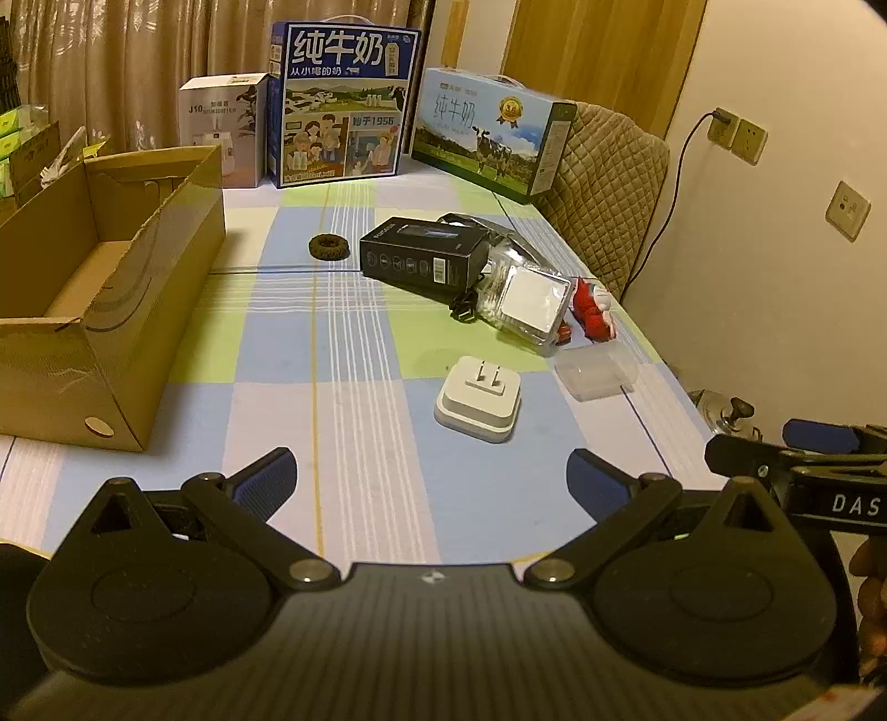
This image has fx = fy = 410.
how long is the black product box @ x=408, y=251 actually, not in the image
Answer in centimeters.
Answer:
13.9
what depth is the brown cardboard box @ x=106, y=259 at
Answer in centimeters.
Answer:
40.9
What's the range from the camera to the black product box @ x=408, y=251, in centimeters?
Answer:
42.6
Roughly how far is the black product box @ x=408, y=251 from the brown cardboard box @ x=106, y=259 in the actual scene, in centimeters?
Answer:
40.6
